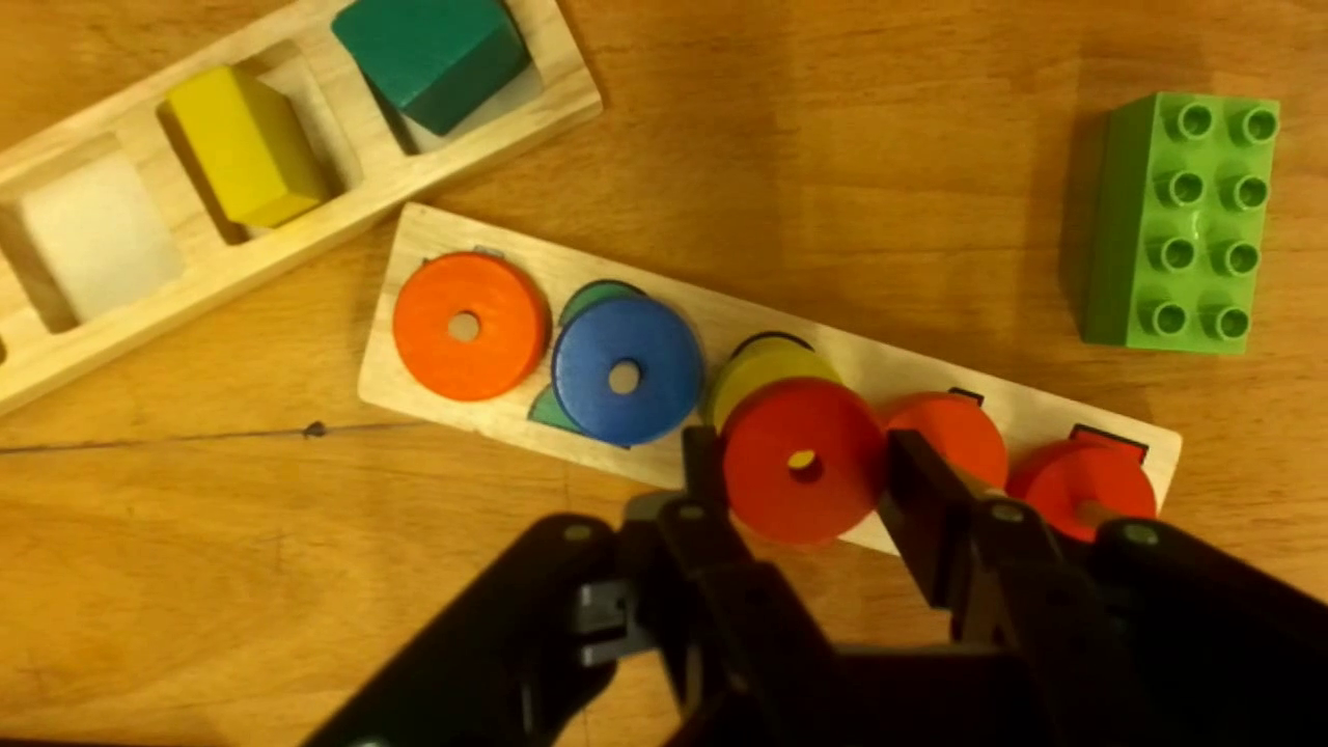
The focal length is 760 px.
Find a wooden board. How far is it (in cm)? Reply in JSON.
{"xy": [872, 367], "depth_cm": 20.8}
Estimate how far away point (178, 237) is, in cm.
19.3
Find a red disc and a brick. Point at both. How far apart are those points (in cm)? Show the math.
Red disc: pixel (802, 429), depth ≈ 15.8 cm
Brick: pixel (1188, 222), depth ≈ 19.1 cm
Difference across the image ≈ 11.4 cm
Depth difference = 19.1 - 15.8 = 3.3 cm
Total distance = sqrt(difference across the image^2 + depth difference^2) = sqrt(11.4^2 + 3.3^2) = 11.9 cm
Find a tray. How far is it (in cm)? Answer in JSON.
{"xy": [209, 282], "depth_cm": 19.4}
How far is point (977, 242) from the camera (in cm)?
20.9
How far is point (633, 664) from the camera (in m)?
0.218
